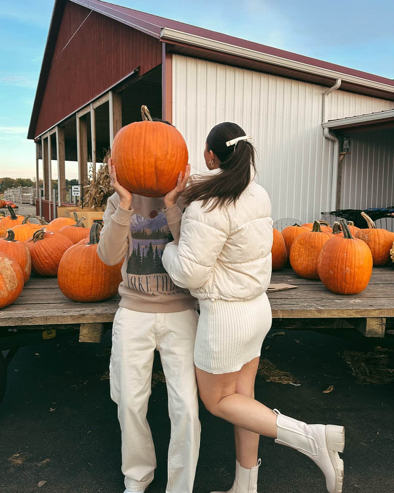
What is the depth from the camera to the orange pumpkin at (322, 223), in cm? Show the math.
Edges: (301, 224), (332, 228)
Real size across the line of sight ≈ 31.5 cm
Size in the image = √((332 - 301)² + (228 - 224)²) = 31 px
Focal length ≈ 390 px
Depth = focal length × real size / size in the image = 390 × 31.5 / 31 = 396.3 cm
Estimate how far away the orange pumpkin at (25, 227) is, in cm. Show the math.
Edges: (14, 234), (35, 216)
Real size across the line of sight ≈ 26.5 cm
Size in the image = √((35 - 14)² + (234 - 216)²) = 28 px
Depth = focal length × real size / size in the image = 390 × 26.5 / 28 = 369.1 cm
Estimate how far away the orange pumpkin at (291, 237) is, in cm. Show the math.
Edges: (309, 229), (288, 256)
Real size across the line of sight ≈ 32.4 cm
Size in the image = √((309 - 288)² + (256 - 229)²) = 34 px
Depth = focal length × real size / size in the image = 390 × 32.4 / 34 = 371.6 cm
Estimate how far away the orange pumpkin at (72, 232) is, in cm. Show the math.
Edges: (58, 232), (85, 218)
Real size across the line of sight ≈ 27.7 cm
Size in the image = √((85 - 58)² + (232 - 218)²) = 30 px
Depth = focal length × real size / size in the image = 390 × 27.7 / 30 = 360.1 cm
